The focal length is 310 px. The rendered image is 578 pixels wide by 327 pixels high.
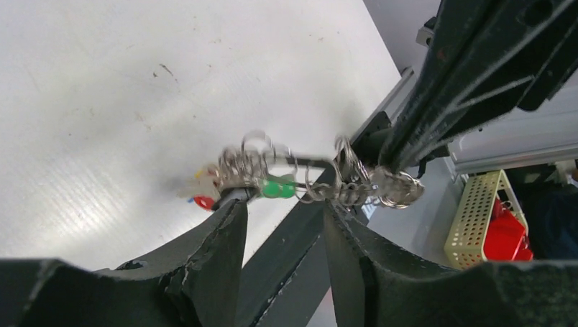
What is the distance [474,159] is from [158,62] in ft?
2.481

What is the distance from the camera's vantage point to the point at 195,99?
369mm

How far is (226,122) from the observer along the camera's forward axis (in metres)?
0.392

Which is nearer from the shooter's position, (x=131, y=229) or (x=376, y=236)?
(x=376, y=236)

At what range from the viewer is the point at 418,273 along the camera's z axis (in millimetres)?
64

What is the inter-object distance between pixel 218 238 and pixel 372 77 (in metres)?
0.606

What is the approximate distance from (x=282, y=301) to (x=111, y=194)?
24.0cm

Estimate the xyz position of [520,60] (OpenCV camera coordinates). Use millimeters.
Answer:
(109, -48, 146)

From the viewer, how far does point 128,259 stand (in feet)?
0.962

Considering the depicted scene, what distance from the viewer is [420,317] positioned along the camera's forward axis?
0.050 m

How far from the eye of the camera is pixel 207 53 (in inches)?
15.43

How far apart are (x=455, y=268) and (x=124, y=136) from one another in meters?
0.723

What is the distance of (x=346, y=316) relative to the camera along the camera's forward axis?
95 millimetres

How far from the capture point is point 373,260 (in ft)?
0.250

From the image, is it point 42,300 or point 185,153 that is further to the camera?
point 185,153

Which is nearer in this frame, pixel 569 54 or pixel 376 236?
pixel 376 236

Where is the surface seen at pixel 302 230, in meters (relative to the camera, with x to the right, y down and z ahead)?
(0.018, 0.094, 0.441)
